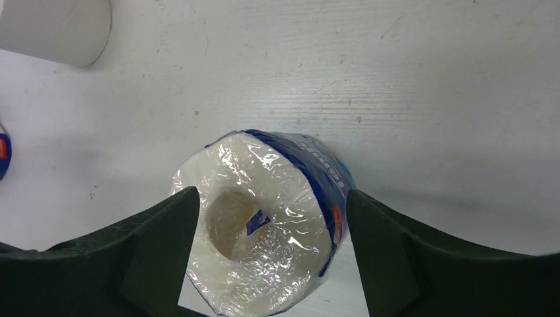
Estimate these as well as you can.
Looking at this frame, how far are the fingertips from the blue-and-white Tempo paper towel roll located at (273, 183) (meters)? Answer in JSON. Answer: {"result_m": 0.005}
